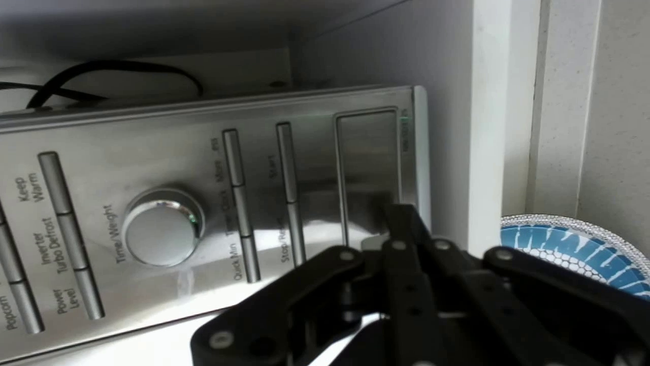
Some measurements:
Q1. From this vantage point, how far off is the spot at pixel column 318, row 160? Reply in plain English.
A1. About 6.4 in.

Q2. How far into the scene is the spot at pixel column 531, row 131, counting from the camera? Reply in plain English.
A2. Somewhere near 25.4 in.

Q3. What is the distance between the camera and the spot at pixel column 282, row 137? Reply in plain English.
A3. That's 6.0 in.

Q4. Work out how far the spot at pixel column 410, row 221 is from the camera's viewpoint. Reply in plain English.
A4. 5.7 in, roughly.

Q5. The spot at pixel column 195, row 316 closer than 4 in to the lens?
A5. nope

